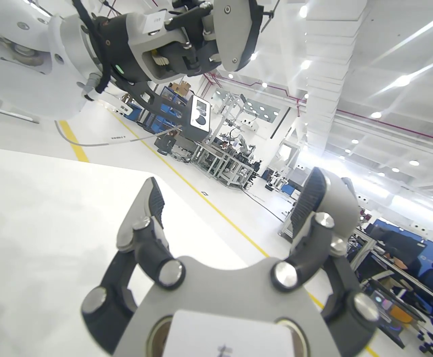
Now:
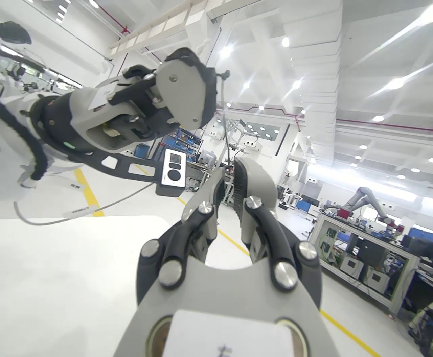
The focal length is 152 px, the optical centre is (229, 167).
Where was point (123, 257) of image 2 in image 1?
[126, 200]
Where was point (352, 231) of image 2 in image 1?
hidden
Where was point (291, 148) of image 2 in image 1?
[286, 133]
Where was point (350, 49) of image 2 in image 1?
[368, 34]
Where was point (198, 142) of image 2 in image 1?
hidden
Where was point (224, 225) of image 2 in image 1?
[212, 196]
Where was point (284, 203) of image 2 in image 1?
[270, 185]
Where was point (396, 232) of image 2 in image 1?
[363, 220]
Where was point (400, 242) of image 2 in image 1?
[364, 229]
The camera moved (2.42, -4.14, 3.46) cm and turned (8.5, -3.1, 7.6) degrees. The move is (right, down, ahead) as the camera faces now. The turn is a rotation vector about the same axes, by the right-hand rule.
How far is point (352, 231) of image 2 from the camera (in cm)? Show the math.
Same point in image 1: hidden, so can't triangulate
Estimated depth ≈ 257.6 cm
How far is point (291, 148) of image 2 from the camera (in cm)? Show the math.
Same point in image 1: (286, 133)
Lens distortion: small
Corrected for the turn = (286, 133) rotated by (-8.5, 3.1, -7.6) degrees = (290, 148)
Disparity in x = 290 - 291 = -1 px, too small to triangulate
Estimated depth ≈ 656.0 cm
